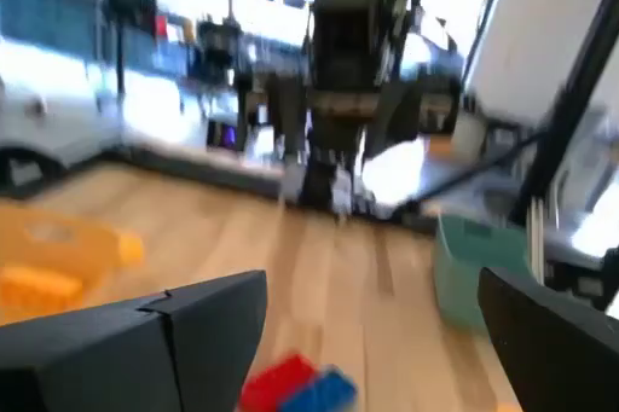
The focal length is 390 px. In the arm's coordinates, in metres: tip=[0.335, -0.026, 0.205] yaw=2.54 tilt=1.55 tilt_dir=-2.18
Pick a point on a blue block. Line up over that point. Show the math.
Blue block: at (316, 405)
Going straight down, the gripper lands: below the picture
Gap right in the picture ≈ 0.020 m
Gap up in the picture ≈ 0.136 m
Picture right, in the arm's axes = (cos(yaw), sin(yaw)) = (cos(2.54), sin(2.54)) = (-0.824, 0.566)
Picture up, in the arm's axes = (-sin(yaw), cos(yaw)) = (-0.566, -0.824)
Move = gap right × picture right + gap up × picture up = 0.020 × (-0.824, 0.566) + 0.136 × (-0.566, -0.824) = (-0.093, -0.101) m
Target = tip + move = (0.335, -0.026) + (-0.093, -0.101) = (0.242, -0.127) m
Distance to move = √((-0.093)² + (-0.101)²) = 0.137 m
Lined up before the move (within 0.02 m)? 0.137 ≥ 0.02, so no
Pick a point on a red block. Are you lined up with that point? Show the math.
Red block: at (270, 387)
Going straight down, the gripper lands: below the picture
Gap right in the picture ≈ -0.018 m
Gap up in the picture ≈ 0.146 m
Picture right, in the arm's axes = (cos(yaw), sin(yaw)) = (cos(2.54), sin(2.54)) = (-0.824, 0.566)
Picture up, in the arm's axes = (-sin(yaw), cos(yaw)) = (-0.566, -0.824)
Move = gap right × picture right + gap up × picture up = -0.018 × (-0.824, 0.566) + 0.146 × (-0.566, -0.824) = (-0.068, -0.130) m
Target = tip + move = (0.335, -0.026) + (-0.068, -0.130) = (0.267, -0.156) m
Distance to move = √((-0.068)² + (-0.130)²) = 0.147 m
Lined up (within 0.02 m)? 0.147 ≥ 0.02, so no
